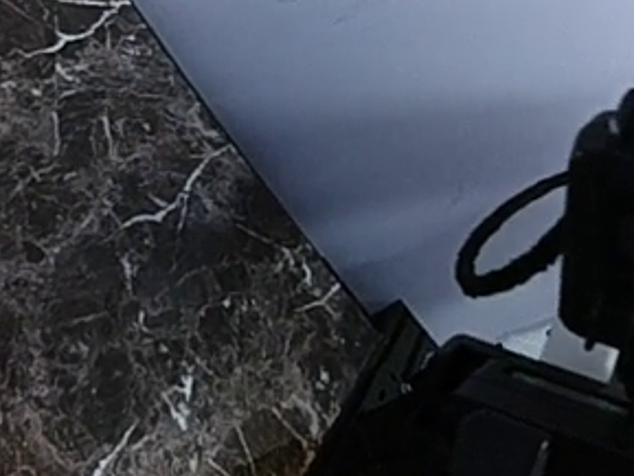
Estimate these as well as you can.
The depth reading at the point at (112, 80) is 24.3 inches.
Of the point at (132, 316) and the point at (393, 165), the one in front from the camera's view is the point at (132, 316).
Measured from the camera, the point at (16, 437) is 15.0 inches away.
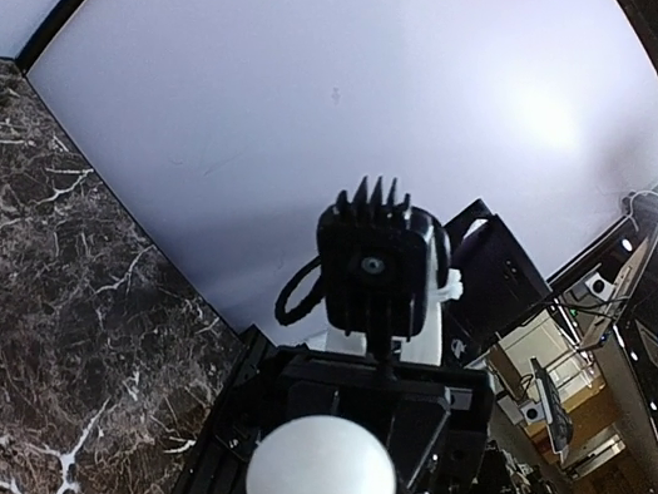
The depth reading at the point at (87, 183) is 24.7 inches.
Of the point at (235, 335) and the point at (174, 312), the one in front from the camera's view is the point at (174, 312).
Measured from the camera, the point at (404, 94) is 26.7 inches away.
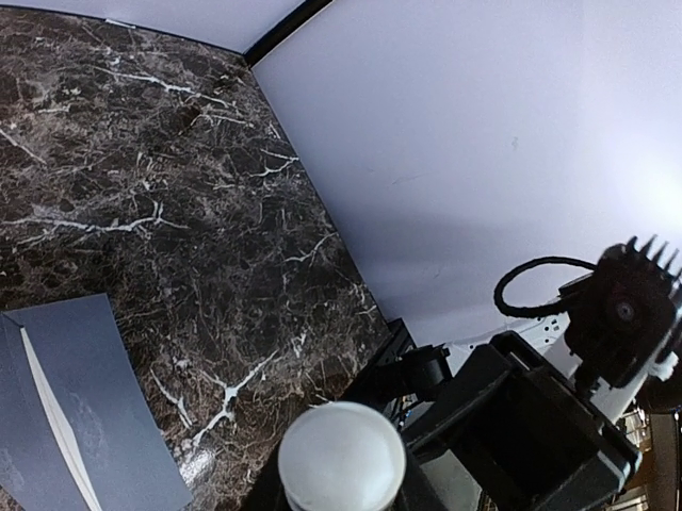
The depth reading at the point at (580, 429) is 4.6 inches.
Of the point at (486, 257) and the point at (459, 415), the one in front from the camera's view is the point at (459, 415).
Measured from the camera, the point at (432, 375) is 20.5 inches away.
